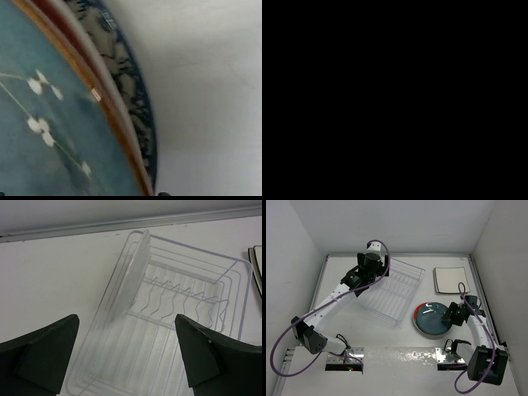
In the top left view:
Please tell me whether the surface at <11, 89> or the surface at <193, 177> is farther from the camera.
surface at <193, 177>
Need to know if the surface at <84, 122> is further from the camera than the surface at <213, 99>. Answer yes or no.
no
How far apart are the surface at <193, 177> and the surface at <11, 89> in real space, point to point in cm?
9.8
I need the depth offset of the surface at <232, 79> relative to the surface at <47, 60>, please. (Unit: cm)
4.0
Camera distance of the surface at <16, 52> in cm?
12.8
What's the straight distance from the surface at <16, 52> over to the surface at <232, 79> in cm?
8.8
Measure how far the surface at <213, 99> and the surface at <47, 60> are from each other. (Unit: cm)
7.8
